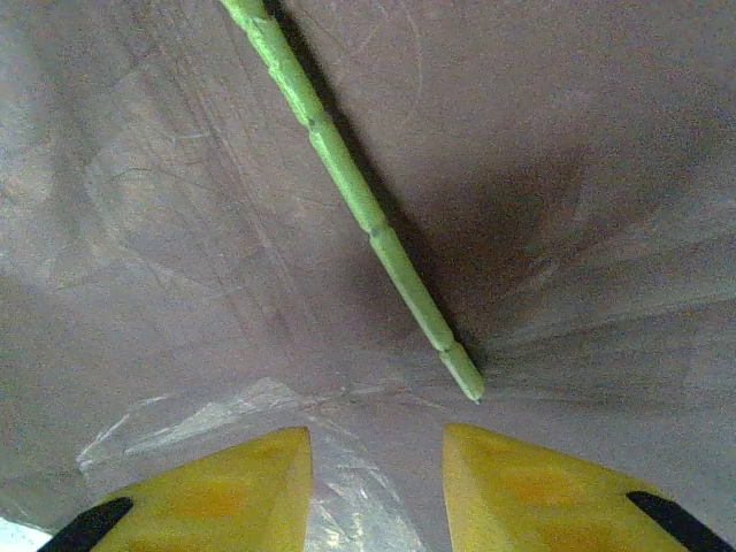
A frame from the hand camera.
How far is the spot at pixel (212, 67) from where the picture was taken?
around 3.2 inches
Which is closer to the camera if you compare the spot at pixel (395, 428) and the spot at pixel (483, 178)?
the spot at pixel (483, 178)
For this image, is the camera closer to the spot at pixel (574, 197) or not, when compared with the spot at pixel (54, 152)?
yes
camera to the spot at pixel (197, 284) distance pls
around 4.3 inches
